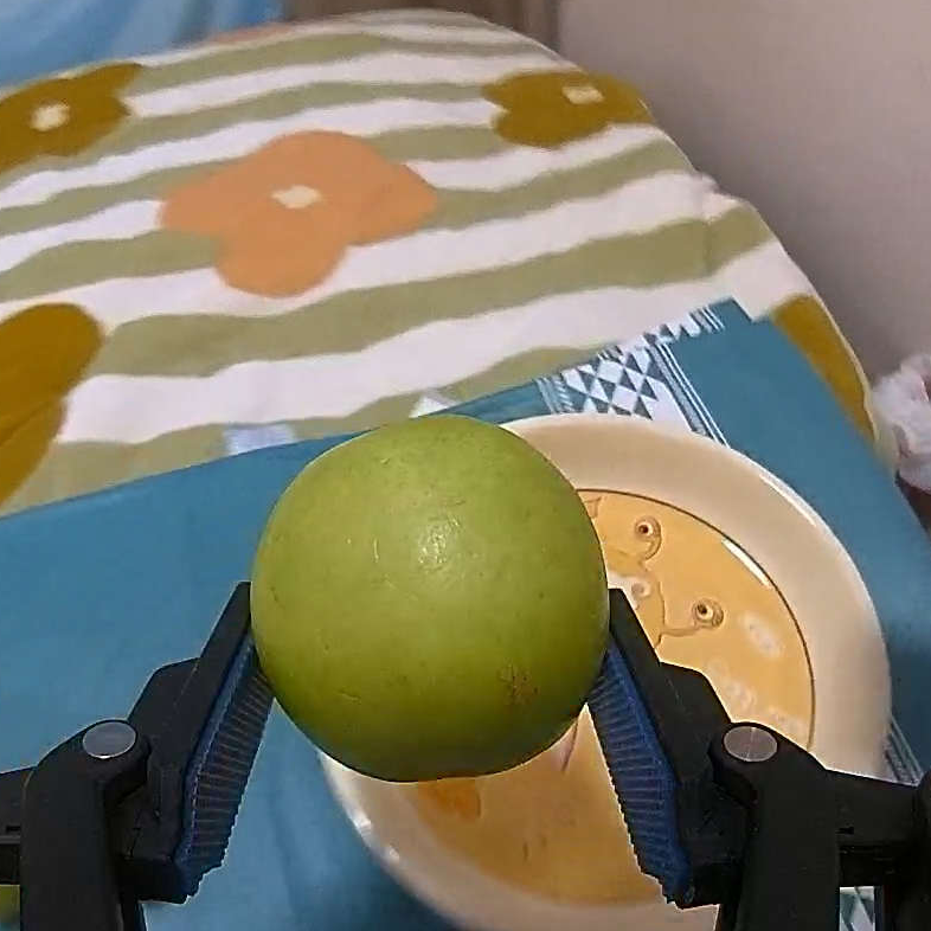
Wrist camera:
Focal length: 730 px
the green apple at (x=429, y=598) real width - 47 mm
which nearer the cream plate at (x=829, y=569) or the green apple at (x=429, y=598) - the green apple
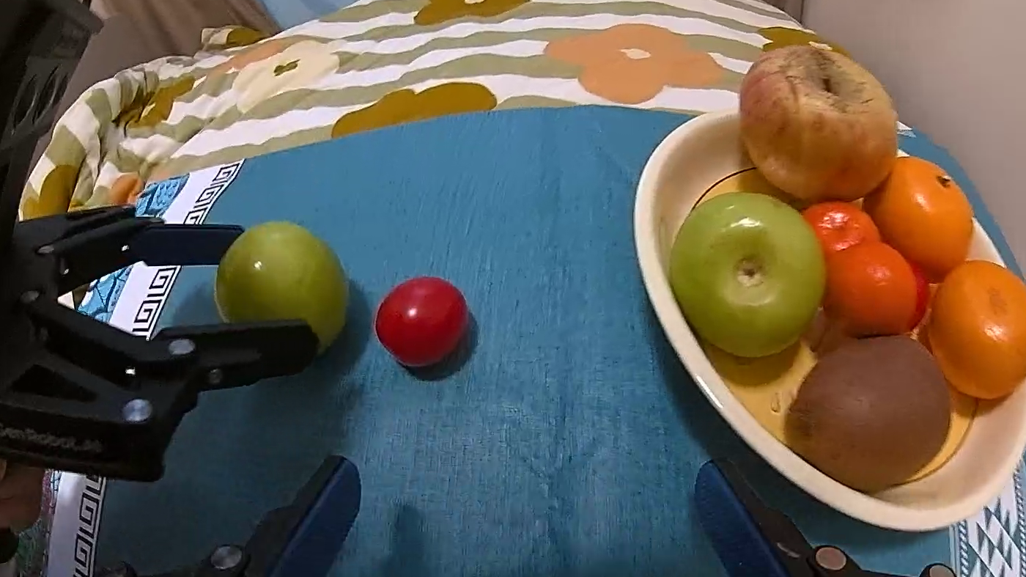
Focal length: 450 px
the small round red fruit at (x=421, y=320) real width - 32 mm
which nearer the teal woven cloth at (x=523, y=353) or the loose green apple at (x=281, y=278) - the loose green apple
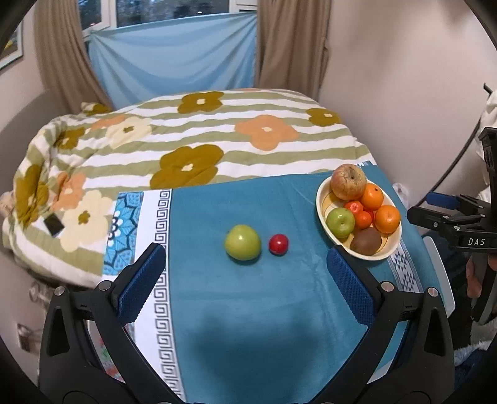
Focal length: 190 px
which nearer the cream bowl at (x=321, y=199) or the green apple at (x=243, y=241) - the green apple
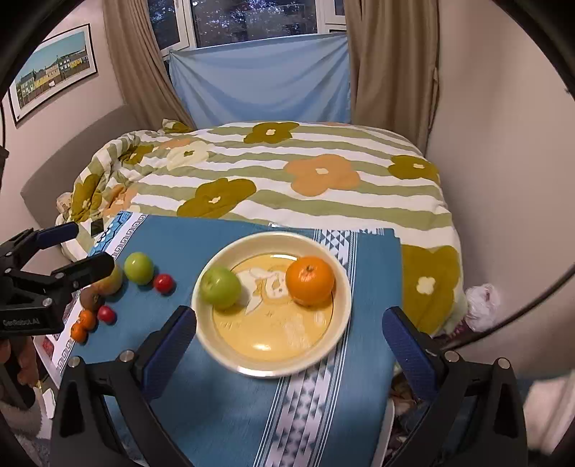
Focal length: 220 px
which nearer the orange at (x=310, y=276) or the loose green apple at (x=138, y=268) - the orange
